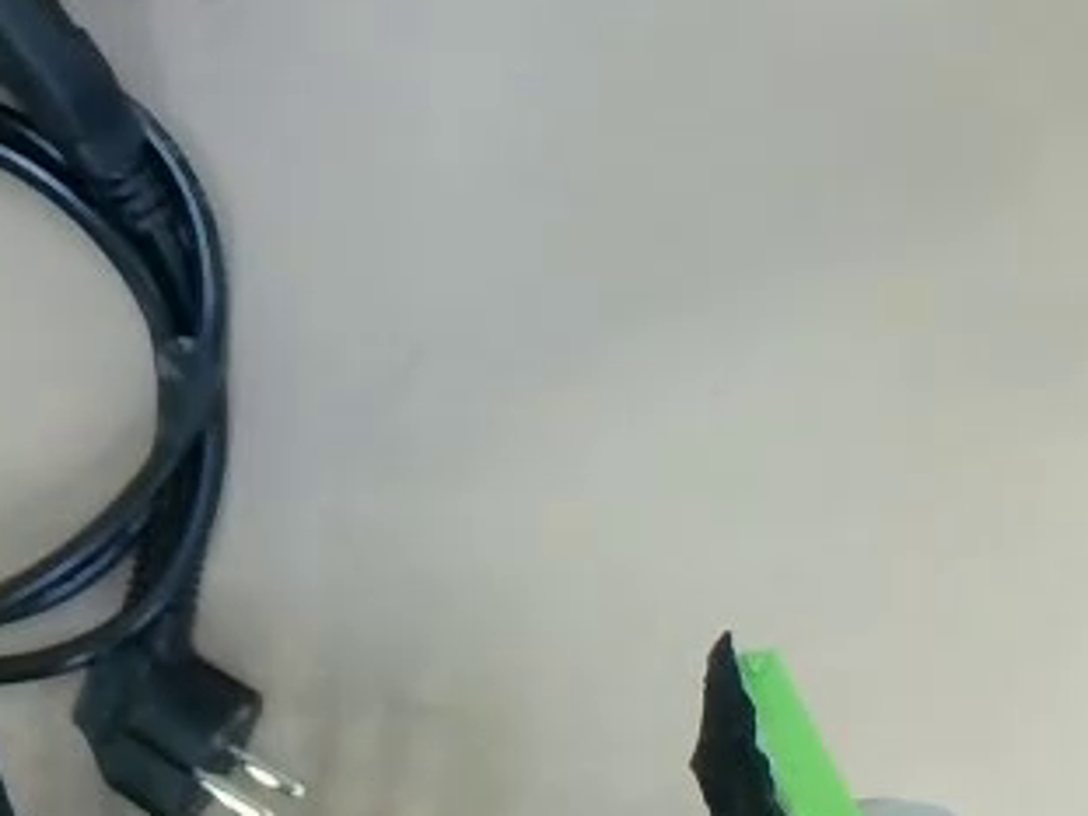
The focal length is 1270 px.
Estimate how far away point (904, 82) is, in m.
0.254
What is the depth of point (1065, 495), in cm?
27.6
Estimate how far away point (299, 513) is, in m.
0.284
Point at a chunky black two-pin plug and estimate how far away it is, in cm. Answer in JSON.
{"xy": [159, 712], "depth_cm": 26.8}
